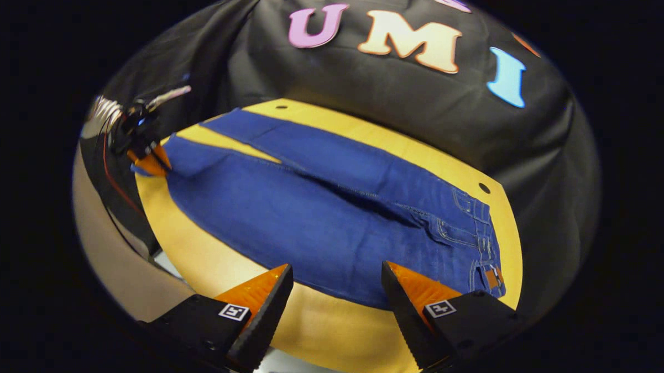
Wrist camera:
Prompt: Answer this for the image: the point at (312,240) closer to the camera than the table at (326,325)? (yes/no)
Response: no

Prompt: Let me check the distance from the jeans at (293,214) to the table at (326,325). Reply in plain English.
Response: That's roughly 18.8 cm.

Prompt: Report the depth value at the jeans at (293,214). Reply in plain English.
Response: The camera is 26.4 cm from the jeans at (293,214).

